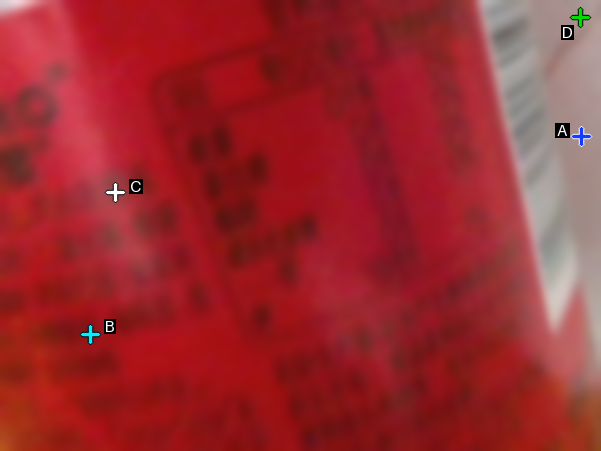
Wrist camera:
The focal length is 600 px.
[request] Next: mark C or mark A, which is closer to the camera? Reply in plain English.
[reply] Going with mark C.
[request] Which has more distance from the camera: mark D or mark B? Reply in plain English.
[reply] I'd go with mark D.
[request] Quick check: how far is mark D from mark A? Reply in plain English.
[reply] I get 18 millimetres.
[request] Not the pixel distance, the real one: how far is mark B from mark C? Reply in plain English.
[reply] Straight line: 14 millimetres.
